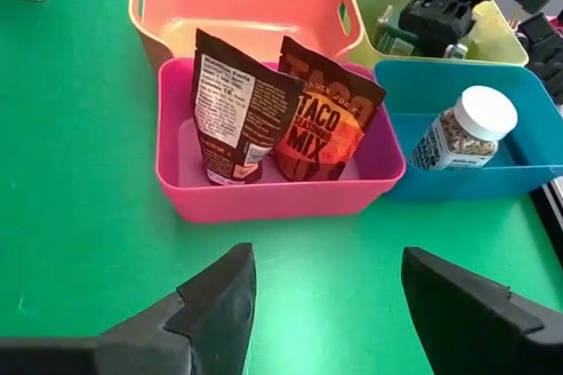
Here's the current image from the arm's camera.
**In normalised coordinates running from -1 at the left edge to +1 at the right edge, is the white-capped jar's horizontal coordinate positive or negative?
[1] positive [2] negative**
[1]

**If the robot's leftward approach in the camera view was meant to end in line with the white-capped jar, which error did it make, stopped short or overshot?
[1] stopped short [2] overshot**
[2]

